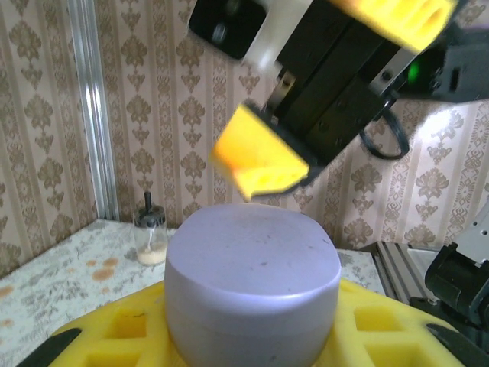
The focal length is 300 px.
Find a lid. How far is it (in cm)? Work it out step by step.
Pixel: (148, 217)
Edges: (149, 193), (149, 227)
Apparent span = 227 - 193 = 34 px
Actual span ~ 6.8 cm
Distance = focal length * actual span / apparent span = 300 * 6.8 / 34 = 60.0 cm
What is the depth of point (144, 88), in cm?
72.9
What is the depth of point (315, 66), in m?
0.170
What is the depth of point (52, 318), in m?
0.465
